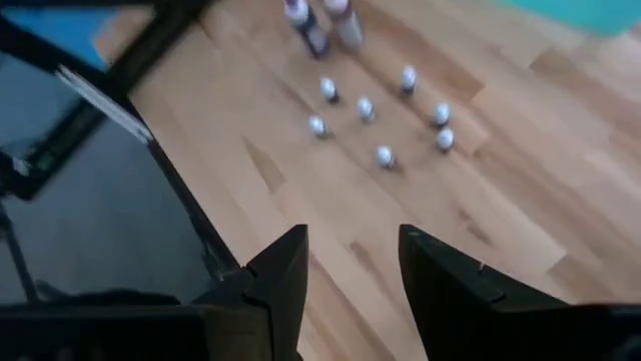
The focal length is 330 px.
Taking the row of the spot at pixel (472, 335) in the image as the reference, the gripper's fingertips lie above it.
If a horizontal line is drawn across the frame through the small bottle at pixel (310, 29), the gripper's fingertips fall below it.
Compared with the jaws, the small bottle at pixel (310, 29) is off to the left.
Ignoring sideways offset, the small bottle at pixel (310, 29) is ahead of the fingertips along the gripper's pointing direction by 37.1 cm.
